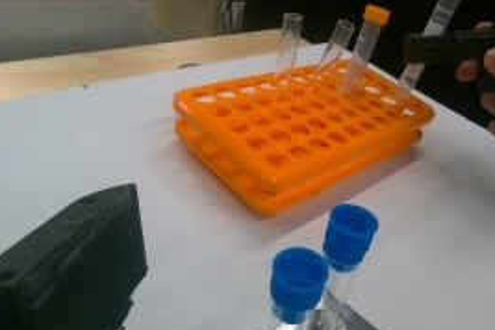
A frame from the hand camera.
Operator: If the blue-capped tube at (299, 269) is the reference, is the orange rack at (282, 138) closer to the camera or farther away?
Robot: Farther
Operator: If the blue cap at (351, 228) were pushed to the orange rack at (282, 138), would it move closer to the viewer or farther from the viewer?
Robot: Farther
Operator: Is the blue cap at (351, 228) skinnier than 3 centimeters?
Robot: Yes
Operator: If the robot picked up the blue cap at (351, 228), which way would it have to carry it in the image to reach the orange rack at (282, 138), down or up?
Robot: Up
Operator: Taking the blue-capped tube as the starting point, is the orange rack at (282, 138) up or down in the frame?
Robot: Up
